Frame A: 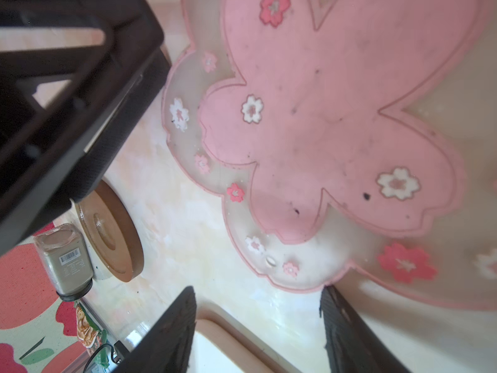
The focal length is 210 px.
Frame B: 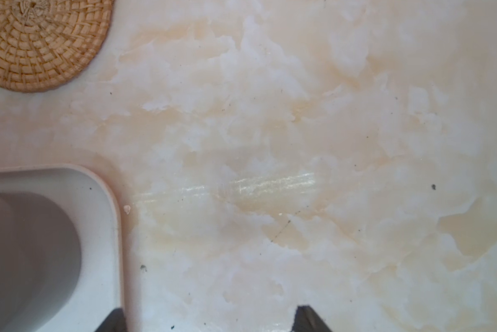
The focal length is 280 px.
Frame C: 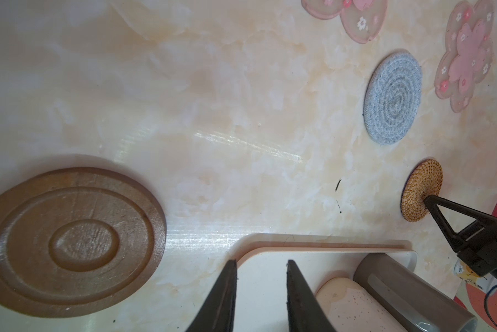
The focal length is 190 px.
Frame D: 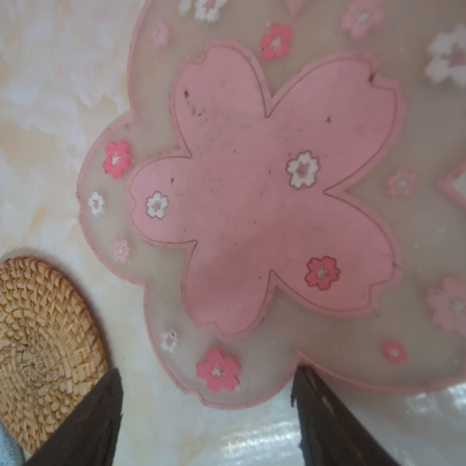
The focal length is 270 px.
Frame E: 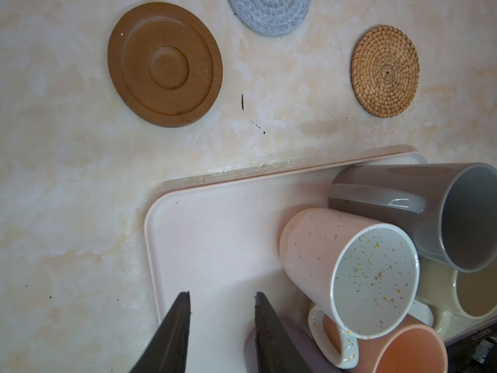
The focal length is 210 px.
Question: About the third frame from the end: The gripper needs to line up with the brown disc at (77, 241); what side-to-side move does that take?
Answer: Left: 13.7 cm.

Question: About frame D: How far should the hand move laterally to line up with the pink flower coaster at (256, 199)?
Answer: Right: 1.9 cm.

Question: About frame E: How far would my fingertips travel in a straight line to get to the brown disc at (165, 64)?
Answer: 20.5 cm.

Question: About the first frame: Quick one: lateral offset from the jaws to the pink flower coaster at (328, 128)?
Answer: Right: 2.6 cm.

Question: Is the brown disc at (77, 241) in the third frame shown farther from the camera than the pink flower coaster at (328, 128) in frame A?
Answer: Yep.

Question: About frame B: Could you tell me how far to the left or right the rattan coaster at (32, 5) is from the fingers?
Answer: Left: 11.4 cm.

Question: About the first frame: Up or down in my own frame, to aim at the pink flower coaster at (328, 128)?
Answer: Up.

